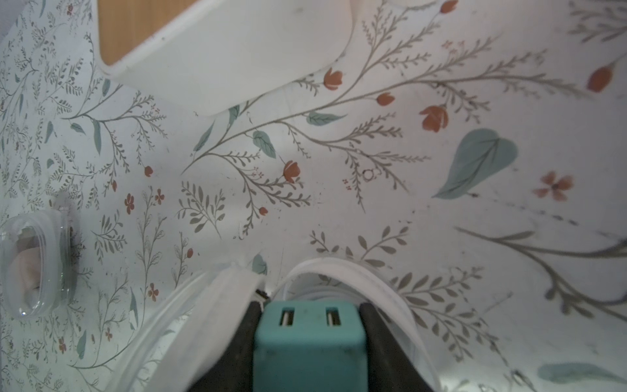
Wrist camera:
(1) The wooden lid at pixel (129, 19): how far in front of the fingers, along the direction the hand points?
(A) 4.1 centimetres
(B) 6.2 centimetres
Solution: B
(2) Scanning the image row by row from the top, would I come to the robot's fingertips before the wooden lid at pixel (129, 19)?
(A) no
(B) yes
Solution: A
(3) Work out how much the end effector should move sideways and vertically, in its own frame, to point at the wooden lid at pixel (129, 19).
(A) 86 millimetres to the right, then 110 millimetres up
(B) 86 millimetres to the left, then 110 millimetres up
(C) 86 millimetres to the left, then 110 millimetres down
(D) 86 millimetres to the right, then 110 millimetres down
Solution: B
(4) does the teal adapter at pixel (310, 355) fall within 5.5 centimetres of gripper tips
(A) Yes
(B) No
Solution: A
